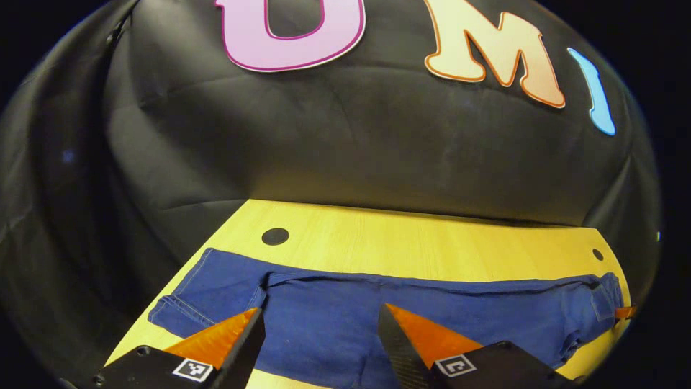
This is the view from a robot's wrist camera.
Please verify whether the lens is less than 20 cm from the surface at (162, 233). No
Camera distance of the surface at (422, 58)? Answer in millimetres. 300 mm
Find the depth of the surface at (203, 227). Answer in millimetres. 536 mm
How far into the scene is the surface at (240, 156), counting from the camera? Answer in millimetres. 453 mm
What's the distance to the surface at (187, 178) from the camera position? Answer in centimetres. 47.8 cm
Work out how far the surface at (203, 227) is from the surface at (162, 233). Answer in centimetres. 14.9 cm
